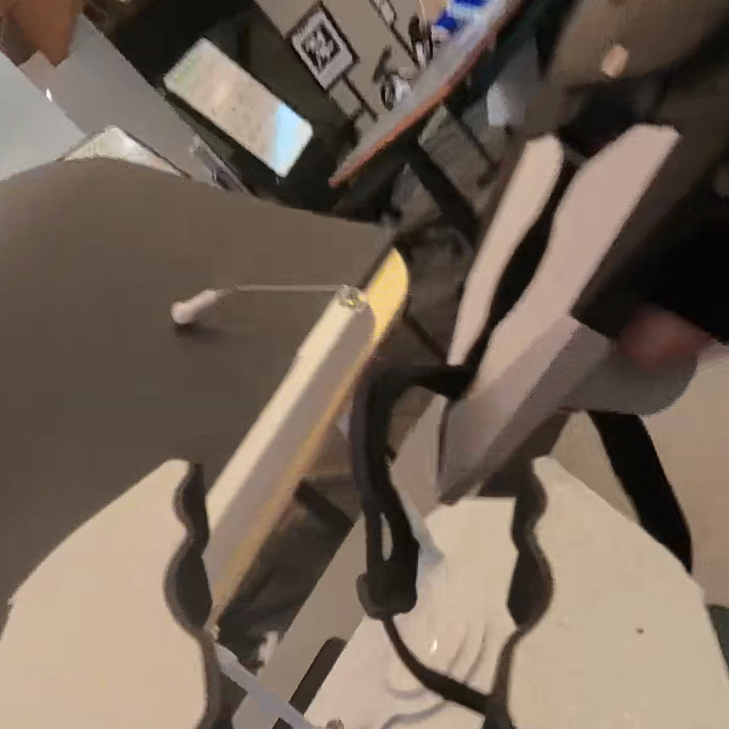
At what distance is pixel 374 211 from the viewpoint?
3391mm

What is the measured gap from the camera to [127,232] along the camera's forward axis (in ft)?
1.328

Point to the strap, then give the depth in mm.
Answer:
(381,496), 173 mm

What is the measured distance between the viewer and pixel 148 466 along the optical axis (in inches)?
11.24

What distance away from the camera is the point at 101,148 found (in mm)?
1513

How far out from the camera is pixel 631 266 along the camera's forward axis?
146 mm

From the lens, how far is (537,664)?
7.3 cm

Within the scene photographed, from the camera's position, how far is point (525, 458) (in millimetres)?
438

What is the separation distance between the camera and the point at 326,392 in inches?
11.99
